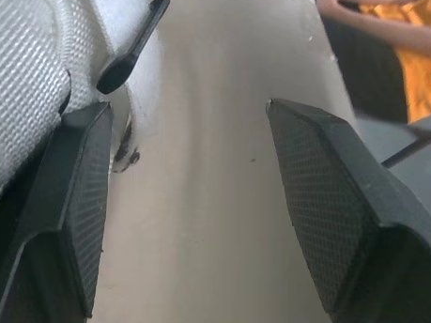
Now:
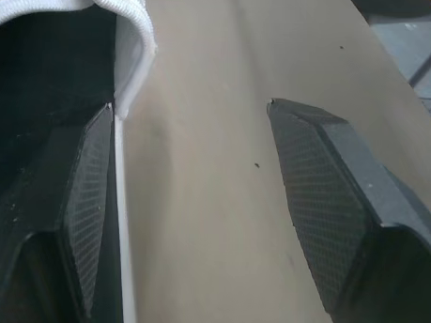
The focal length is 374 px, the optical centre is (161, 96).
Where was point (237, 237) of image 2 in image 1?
out of view
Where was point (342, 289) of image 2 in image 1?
on the gripper
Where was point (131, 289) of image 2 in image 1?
out of view
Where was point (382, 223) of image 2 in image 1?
on the gripper
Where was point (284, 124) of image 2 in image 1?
on the gripper
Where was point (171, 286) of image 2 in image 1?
out of view
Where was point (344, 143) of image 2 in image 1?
on the gripper
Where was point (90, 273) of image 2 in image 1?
on the gripper
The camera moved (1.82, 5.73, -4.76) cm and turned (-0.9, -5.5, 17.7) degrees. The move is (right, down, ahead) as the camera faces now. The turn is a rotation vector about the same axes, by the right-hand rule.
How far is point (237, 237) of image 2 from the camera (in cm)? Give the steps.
Same point in image 1: out of view, so can't triangulate
Estimated depth ≈ 11.0 cm
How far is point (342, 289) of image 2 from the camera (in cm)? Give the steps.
Same point in image 1: it moves with the camera, so can't triangulate
Estimated depth ≈ 6.5 cm
